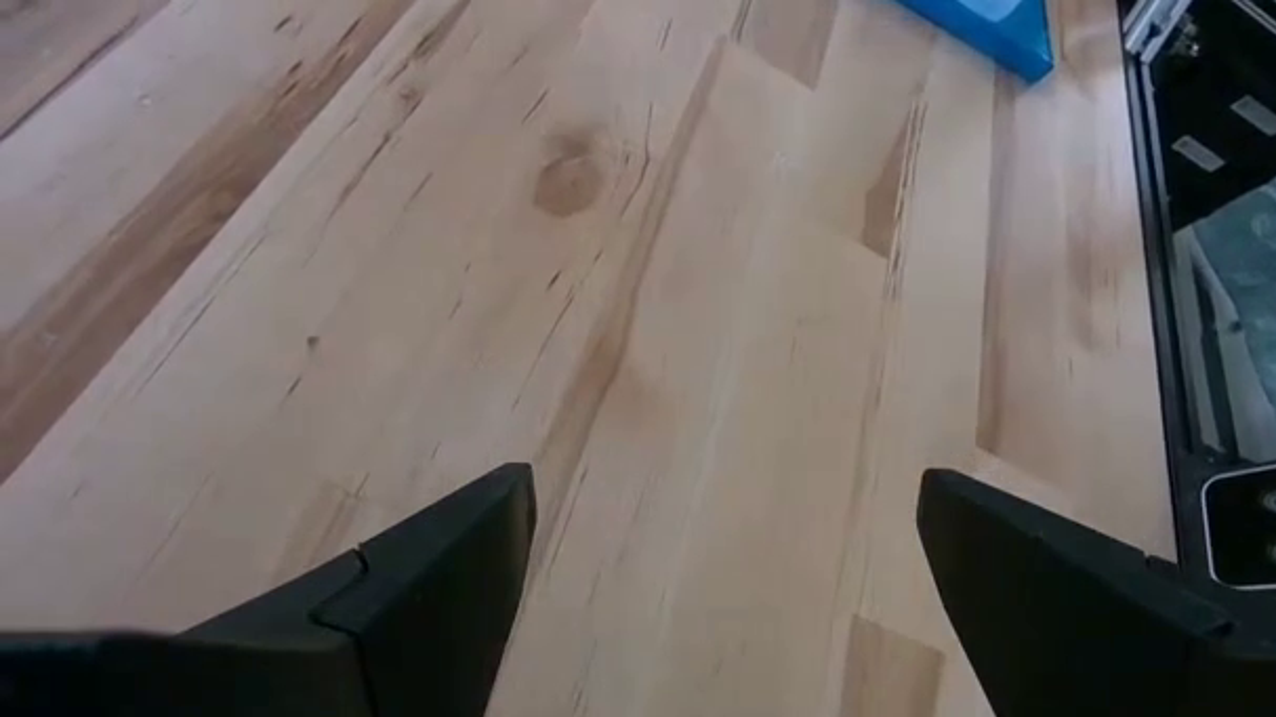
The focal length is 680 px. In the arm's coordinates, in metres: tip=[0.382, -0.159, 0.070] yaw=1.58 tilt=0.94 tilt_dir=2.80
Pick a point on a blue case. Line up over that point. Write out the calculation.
Blue case: at (1020, 51)
Where the gripper would land: (607, 584)
Gap right in the picture ≈ 0.186 m
Gap up in the picture ≈ 0.267 m
Picture right, in the arm's axes = (cos(yaw), sin(yaw)) = (cos(1.58), sin(1.58)) = (-0.009, 1.000)
Picture up, in the arm's axes = (-sin(yaw), cos(yaw)) = (-1.000, -0.009)
Move = gap right × picture right + gap up × picture up = 0.186 × (-0.009, 1.000) + 0.267 × (-1.000, -0.009) = (-0.269, 0.184) m
Goal = tip + move = (0.382, -0.159) + (-0.269, 0.184) = (0.113, 0.025) m
Distance to move = √((-0.269)² + 0.184²) = 0.326 m
Lined up to begin with (within 0.02 m)? 0.326 ≥ 0.02, so no
